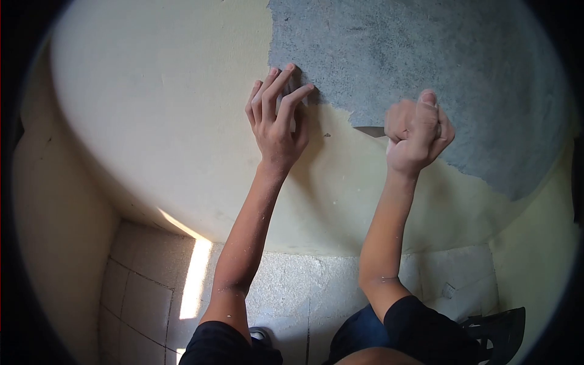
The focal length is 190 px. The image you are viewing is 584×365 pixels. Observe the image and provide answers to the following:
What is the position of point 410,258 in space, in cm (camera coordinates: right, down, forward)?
(61.2, 42.7, 83.6)

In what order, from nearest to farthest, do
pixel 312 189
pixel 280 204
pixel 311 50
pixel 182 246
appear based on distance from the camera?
pixel 311 50 < pixel 312 189 < pixel 280 204 < pixel 182 246

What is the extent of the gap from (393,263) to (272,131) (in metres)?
0.311

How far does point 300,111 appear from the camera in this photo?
0.899ft

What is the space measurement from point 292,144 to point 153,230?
3.252ft

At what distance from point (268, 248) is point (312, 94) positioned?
27.94 inches

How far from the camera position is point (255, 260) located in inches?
12.86

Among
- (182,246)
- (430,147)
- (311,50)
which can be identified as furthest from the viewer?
(182,246)

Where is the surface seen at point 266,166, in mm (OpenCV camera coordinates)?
(-57, -25, 326)

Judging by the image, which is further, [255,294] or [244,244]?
[255,294]

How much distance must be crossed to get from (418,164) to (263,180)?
0.817 ft

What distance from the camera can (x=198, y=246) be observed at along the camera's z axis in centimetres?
77.3

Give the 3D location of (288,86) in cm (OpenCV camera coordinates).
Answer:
(-1.6, -14.6, 26.3)

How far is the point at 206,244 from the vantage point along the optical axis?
78.3 cm

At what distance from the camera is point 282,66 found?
0.237m

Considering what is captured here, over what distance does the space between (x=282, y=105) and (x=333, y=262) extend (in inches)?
30.29

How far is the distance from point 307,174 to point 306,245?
0.427 metres

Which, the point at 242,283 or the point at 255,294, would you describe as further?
the point at 255,294

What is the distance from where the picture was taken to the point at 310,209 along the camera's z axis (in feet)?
1.706

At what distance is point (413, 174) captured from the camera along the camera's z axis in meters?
0.200

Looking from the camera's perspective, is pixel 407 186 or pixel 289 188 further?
pixel 289 188

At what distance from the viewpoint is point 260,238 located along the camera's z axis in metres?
0.329

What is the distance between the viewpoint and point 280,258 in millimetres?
803
